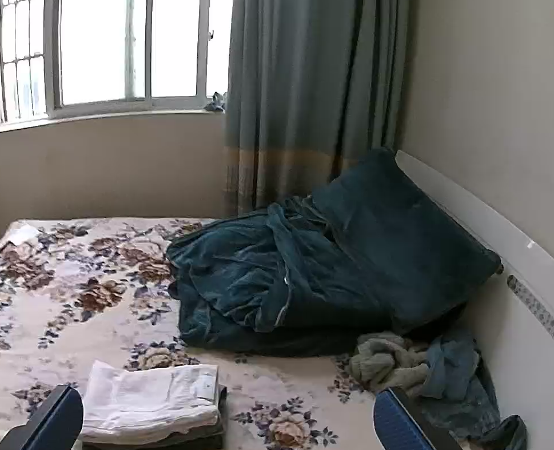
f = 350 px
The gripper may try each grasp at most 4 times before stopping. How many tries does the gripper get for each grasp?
At most 4 tries
Does the spot at (263, 16) lie beyond 200 centimeters of the camera? (Y/N)
N
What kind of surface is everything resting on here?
Things are lying on a bed covered with a pale, floral-patterned sheet.
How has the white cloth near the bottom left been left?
Folded and lying flat
Which is farther from the spot the photo was taken from, the spot at (13, 272) or the spot at (63, 43)?
The spot at (63, 43)
So how far is the dark teal quilt at (288, 288) from the spot at (263, 16)? Report lengths in centimeters. No need to be exact.
122 centimeters
Estimate depth: the dark teal quilt at (288, 288). Report lengths in centimeters. No need to be exact.
95 centimeters
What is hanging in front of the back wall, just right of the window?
It is a long grey-green curtain with a brownish band across it.
